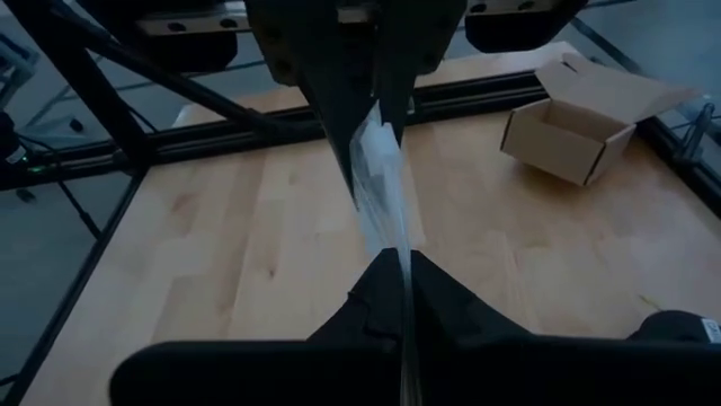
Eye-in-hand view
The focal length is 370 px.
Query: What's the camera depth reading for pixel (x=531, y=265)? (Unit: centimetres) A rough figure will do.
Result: Roughly 37cm
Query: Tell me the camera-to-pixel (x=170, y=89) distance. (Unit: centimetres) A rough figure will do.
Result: Roughly 51cm
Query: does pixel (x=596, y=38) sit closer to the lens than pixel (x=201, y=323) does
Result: No
